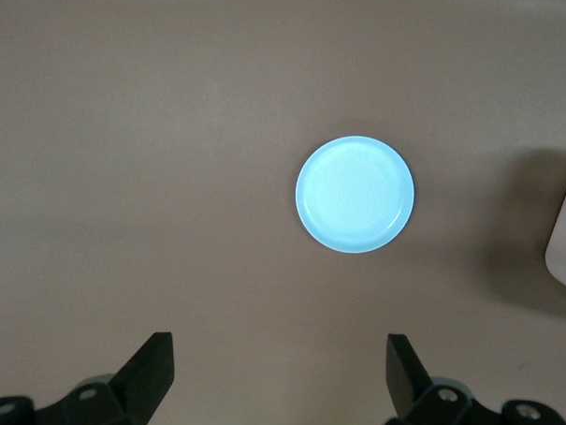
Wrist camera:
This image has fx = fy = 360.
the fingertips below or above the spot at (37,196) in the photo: Below.
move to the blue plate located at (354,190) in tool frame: Right 93 millimetres, up 68 millimetres, forward 432 millimetres.
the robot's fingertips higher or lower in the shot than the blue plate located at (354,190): Lower.
